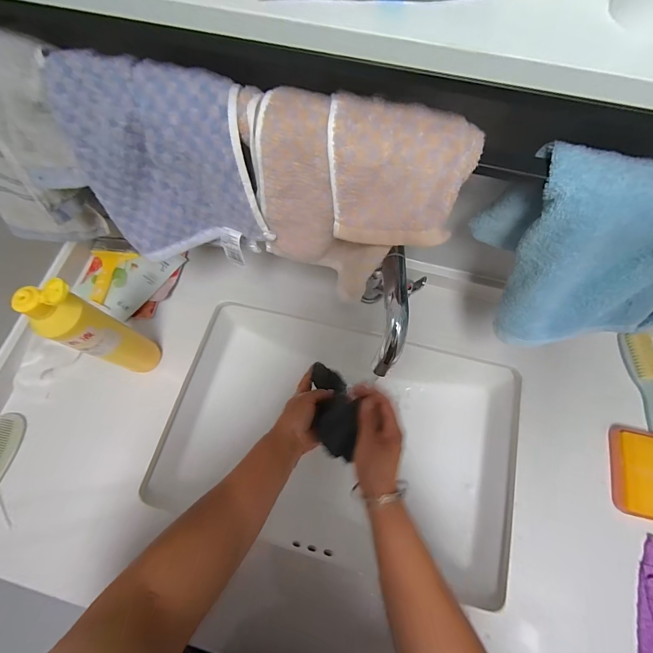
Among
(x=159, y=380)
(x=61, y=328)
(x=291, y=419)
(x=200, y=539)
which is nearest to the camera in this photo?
(x=200, y=539)

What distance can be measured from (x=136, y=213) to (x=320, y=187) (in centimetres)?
20.9

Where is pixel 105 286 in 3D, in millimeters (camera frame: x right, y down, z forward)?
(-384, -70, 579)

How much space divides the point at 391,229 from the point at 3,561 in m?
0.657

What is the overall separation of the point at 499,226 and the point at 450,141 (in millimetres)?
135

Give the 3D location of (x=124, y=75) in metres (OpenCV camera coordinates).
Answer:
(-0.158, -0.196, 0.261)

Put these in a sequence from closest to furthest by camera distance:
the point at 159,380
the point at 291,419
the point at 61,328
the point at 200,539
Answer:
the point at 200,539
the point at 61,328
the point at 291,419
the point at 159,380

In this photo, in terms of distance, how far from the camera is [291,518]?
1.748 ft

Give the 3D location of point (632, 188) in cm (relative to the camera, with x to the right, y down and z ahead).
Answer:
(21.3, -9.6, 23.2)

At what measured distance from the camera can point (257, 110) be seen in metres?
0.260

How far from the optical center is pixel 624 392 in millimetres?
533

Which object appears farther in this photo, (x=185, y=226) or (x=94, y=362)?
(x=94, y=362)

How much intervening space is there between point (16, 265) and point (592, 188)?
83.5cm

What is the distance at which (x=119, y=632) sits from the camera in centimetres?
25.5

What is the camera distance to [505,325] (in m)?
0.362

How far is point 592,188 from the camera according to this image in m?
0.236

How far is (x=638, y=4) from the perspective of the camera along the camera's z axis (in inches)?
7.50

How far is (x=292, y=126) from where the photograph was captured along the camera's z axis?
9.92 inches

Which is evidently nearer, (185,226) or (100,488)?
(185,226)

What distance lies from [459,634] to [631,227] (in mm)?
370

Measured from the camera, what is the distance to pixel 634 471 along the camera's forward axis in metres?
0.457

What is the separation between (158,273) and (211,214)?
0.946 feet

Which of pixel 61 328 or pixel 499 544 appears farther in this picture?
pixel 499 544
